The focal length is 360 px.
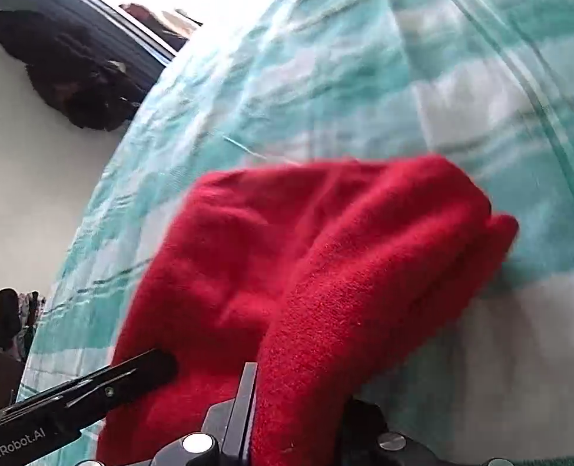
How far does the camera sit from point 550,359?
0.103 metres

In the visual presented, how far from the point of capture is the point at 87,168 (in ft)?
7.248

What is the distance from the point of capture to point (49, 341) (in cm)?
55.4

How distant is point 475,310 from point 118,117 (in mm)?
2589

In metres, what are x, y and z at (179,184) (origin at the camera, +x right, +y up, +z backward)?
(-0.126, 0.059, -0.414)

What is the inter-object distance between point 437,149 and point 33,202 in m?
2.313

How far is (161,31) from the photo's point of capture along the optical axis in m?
2.524

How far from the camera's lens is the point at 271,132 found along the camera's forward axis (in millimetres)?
334

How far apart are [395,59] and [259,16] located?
1.836 feet

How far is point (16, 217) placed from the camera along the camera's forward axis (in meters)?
1.704

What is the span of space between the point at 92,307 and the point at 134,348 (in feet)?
1.002

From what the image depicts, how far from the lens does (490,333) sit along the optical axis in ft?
0.414

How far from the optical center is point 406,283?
3.75 inches

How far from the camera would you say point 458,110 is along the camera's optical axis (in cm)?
20.5

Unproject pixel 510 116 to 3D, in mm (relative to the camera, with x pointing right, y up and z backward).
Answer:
(127, 72, -174)

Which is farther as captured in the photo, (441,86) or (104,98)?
(104,98)

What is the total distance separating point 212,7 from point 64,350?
3050 mm

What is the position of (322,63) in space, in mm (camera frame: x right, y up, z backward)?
(37, 183, -359)

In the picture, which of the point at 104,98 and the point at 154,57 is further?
the point at 154,57

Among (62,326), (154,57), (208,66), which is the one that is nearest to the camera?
(62,326)

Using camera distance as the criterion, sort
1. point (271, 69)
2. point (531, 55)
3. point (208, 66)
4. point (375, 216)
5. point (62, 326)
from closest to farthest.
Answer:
point (375, 216) → point (531, 55) → point (271, 69) → point (62, 326) → point (208, 66)

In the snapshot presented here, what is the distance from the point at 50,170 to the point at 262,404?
2.480 meters

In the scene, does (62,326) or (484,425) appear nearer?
(484,425)
